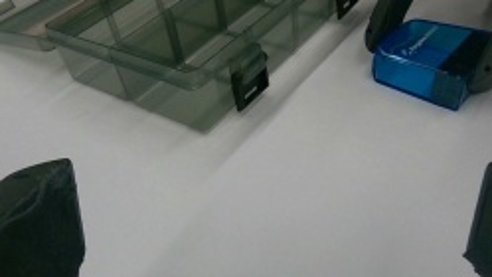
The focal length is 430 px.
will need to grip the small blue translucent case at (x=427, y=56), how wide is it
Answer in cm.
Around 6 centimetres across.

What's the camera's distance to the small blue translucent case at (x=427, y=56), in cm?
That's 24 centimetres.

